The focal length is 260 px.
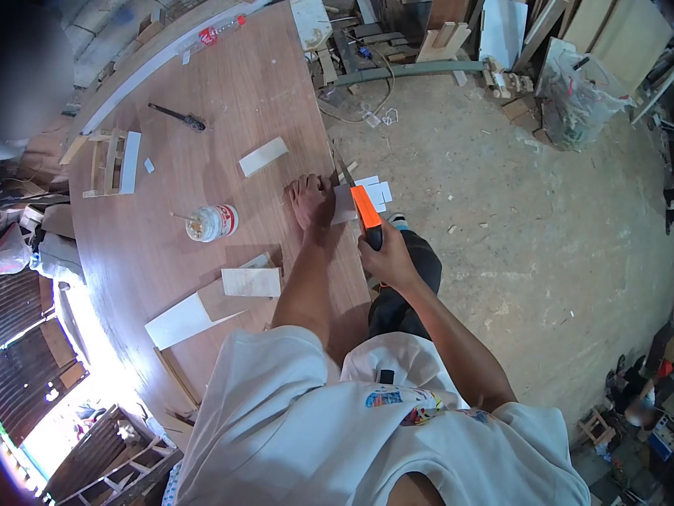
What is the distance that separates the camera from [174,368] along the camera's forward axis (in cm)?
75.5

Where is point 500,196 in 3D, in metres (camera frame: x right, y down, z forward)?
(0.912, -0.330, 1.227)

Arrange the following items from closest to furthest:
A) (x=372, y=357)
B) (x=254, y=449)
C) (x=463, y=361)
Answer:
(x=254, y=449) < (x=463, y=361) < (x=372, y=357)

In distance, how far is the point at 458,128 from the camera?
117.1 centimetres

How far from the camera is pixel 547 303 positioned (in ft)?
4.32

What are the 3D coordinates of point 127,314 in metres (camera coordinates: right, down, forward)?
(-0.818, 0.223, 0.736)

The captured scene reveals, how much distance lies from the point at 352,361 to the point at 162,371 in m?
0.81

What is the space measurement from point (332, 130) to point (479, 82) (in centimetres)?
90.8

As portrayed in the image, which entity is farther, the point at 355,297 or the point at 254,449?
the point at 355,297

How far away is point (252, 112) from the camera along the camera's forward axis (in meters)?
0.56

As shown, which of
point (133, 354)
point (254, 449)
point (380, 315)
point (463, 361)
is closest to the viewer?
point (254, 449)

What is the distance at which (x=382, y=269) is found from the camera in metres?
0.37

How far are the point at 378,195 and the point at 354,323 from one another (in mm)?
318

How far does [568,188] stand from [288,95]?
1712 mm

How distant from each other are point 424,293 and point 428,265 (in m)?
0.36

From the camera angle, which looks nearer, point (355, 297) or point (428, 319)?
point (428, 319)

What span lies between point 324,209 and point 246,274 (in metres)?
0.24

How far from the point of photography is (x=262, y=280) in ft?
1.91

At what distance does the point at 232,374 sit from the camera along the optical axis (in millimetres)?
218

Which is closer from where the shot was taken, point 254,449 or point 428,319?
point 254,449

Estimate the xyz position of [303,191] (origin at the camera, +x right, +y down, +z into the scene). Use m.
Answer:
(-0.071, -0.129, 0.531)

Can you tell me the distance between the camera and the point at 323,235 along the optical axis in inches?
19.99

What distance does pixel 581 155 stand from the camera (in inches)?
40.90
